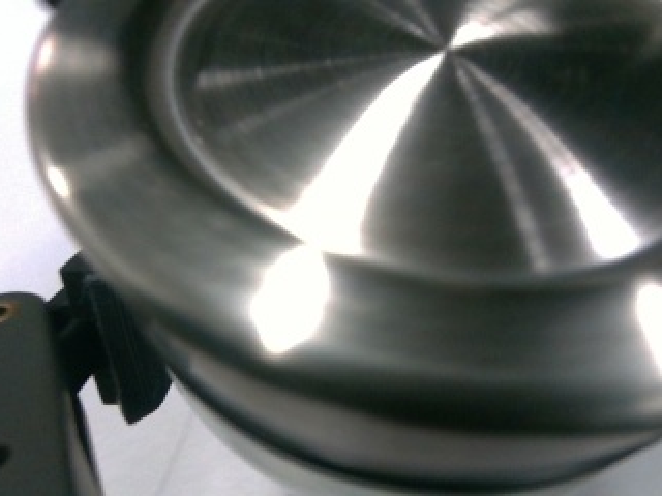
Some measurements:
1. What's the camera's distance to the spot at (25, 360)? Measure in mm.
65 millimetres
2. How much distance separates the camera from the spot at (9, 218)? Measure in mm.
231 millimetres
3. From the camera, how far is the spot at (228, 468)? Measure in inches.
6.8 inches
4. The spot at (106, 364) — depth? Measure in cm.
8.4 centimetres
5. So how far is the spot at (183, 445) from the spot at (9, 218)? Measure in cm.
14.7 centimetres
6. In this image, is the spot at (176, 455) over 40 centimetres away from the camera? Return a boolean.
False
